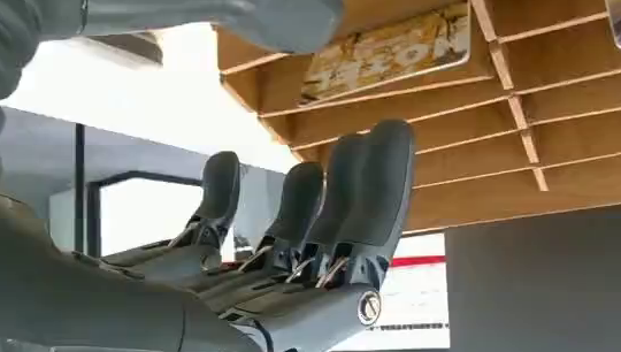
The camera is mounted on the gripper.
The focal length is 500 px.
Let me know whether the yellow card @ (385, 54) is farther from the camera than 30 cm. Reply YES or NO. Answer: NO
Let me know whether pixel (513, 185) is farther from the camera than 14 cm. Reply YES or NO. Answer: YES
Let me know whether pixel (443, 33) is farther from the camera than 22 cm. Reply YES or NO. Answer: NO
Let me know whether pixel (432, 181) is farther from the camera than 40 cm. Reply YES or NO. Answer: NO
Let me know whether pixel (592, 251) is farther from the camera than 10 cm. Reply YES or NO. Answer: YES
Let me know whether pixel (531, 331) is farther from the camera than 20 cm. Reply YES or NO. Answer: YES
